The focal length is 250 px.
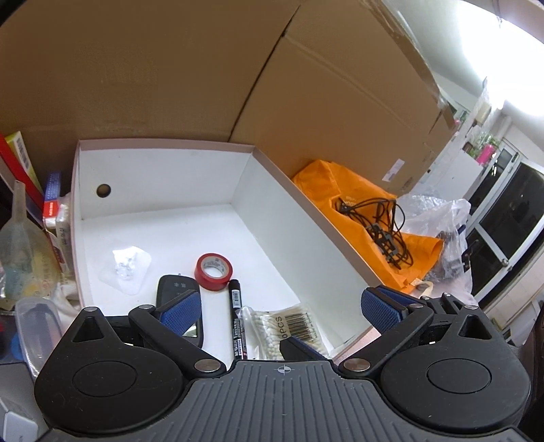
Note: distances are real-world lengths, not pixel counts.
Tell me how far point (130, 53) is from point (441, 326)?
319 millimetres

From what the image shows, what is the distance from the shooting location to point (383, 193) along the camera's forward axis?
0.613 meters

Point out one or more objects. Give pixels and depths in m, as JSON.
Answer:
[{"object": "white box", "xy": [163, 170], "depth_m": 0.309}, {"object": "cotton swab pack", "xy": [288, 326], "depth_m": 0.272}, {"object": "black marker", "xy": [237, 316], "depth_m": 0.273}]

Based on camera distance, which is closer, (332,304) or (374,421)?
(374,421)

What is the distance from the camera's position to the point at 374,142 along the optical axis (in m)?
0.562

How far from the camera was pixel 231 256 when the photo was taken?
357 millimetres

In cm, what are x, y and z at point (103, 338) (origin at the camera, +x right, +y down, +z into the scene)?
(-5.8, 3.5, 6.2)

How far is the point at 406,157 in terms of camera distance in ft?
2.446

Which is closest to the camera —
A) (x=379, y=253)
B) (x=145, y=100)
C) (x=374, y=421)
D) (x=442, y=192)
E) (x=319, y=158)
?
(x=374, y=421)

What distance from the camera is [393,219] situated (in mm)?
649

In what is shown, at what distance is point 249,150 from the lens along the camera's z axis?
0.375 meters

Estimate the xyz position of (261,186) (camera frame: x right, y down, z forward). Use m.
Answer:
(-0.028, -0.066, 0.376)

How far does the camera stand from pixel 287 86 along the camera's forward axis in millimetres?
327

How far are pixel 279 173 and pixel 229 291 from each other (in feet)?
0.562

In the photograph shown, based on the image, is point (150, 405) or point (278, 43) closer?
point (150, 405)

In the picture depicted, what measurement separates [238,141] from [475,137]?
5.656 feet

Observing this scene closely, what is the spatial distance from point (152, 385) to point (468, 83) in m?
2.950

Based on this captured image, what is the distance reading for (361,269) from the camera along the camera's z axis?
27.4cm
